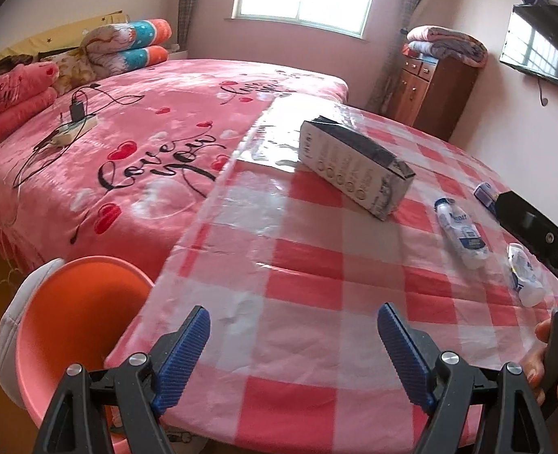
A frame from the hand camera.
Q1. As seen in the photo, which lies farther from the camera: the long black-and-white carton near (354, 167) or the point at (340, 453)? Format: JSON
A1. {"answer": "long black-and-white carton near (354, 167)"}

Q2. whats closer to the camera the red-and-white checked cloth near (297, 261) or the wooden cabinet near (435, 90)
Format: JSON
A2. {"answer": "red-and-white checked cloth"}

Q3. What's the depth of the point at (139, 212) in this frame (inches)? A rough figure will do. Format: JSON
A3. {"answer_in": 13}

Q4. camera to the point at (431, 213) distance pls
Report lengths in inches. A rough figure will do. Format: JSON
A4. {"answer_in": 10}

